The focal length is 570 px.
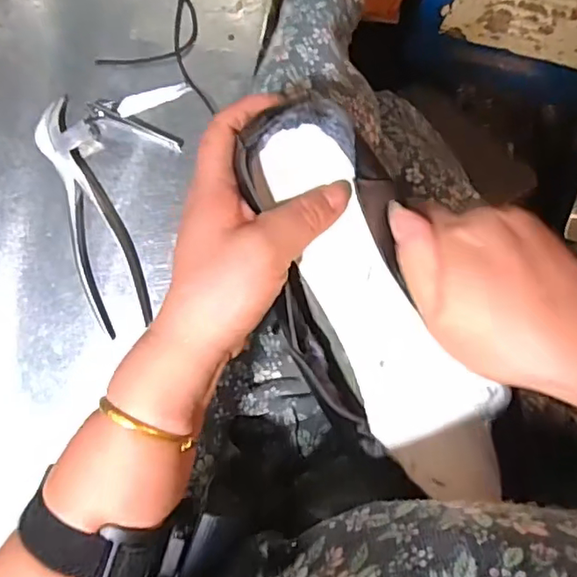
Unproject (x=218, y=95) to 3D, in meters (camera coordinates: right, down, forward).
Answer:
(-0.057, -0.157, 0.460)

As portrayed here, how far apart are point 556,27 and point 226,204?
839 millimetres

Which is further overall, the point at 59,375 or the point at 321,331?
the point at 59,375

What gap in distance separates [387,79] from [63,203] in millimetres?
785

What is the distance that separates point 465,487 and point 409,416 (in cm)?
4.9

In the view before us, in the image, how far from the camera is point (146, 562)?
28.2 cm

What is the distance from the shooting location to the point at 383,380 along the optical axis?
30.3 centimetres

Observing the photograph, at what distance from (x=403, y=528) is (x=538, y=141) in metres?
1.180

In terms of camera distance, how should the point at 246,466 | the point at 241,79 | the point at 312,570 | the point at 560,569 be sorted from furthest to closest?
the point at 241,79, the point at 246,466, the point at 312,570, the point at 560,569

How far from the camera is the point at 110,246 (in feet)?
1.509

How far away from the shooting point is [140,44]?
464 mm

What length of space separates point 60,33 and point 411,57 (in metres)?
0.726

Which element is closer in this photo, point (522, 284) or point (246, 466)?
point (522, 284)

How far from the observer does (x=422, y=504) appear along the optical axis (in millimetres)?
249

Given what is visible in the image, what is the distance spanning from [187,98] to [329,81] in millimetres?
128

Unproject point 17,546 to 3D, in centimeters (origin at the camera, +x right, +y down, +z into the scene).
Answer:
(-13.3, 12.7, 27.9)

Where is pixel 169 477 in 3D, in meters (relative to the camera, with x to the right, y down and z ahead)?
(-0.060, 0.095, 0.285)

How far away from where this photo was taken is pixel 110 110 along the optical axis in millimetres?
463

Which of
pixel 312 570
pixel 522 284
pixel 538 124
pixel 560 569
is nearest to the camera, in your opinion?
pixel 560 569

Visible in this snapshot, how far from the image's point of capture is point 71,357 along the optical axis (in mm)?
461

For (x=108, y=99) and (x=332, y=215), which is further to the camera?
(x=108, y=99)

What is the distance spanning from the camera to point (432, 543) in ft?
0.709

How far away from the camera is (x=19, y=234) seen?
0.462m
